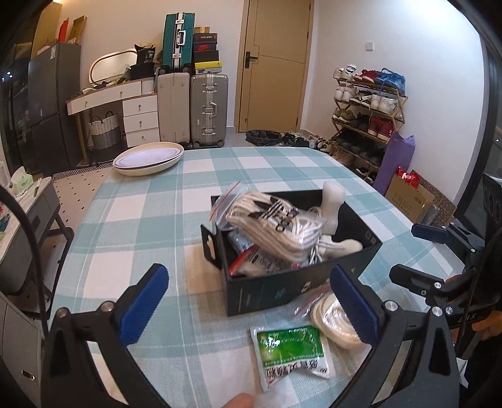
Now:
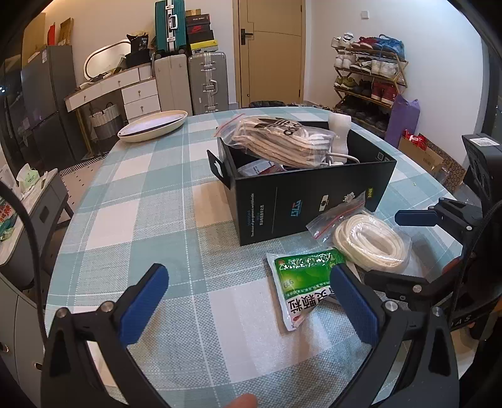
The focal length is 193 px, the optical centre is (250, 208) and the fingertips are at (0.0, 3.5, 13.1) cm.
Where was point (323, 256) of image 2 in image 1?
[299, 331]
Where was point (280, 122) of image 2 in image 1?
[273, 209]
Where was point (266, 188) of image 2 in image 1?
[254, 284]
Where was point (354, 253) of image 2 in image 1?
[326, 330]
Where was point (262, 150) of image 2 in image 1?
[253, 234]
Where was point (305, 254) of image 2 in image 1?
[284, 328]
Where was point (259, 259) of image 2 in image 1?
[243, 330]
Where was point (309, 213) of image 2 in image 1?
[291, 294]
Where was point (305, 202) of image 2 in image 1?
[288, 288]
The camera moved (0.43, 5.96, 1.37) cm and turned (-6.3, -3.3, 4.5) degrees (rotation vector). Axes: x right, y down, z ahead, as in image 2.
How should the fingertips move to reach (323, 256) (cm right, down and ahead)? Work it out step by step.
Match in image 1: (299, 331)
Lens distortion: too large to triangulate
Depth ≈ 15.5 cm
Right of the camera ≈ 6.4 cm
Down from the camera ≈ 4.2 cm
From the fingertips = (right, down, depth) - fingertips = (6.4, 4.2, 15.5) - (0.0, 3.5, 13.1) = (6.4, 0.7, 2.4) cm
Between the fingers? no
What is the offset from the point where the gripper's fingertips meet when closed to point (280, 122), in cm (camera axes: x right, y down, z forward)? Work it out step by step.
Match in image 1: (273, 209)
Lens distortion: too large to triangulate
Depth ≈ 16.9 cm
Right of the camera ≈ 2.8 cm
Down from the camera ≈ -8.2 cm
From the fingertips = (right, down, depth) - fingertips = (2.8, -8.2, 16.9) - (0.0, 3.5, 13.1) = (2.8, -11.7, 3.8) cm
Between the fingers? no
